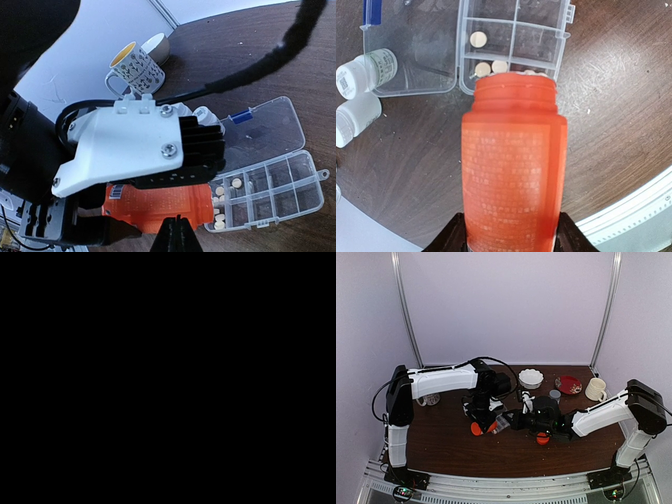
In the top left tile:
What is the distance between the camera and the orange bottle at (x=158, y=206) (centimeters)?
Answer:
That's 15.6 cm.
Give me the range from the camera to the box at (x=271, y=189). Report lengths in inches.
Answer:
6.5 in, roughly.
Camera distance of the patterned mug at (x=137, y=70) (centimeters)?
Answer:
41.6 cm.
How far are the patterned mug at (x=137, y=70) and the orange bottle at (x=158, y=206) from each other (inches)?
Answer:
approx 13.0 in
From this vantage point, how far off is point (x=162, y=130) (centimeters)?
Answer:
9.3 cm, roughly.
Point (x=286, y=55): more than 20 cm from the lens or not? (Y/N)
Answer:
Y
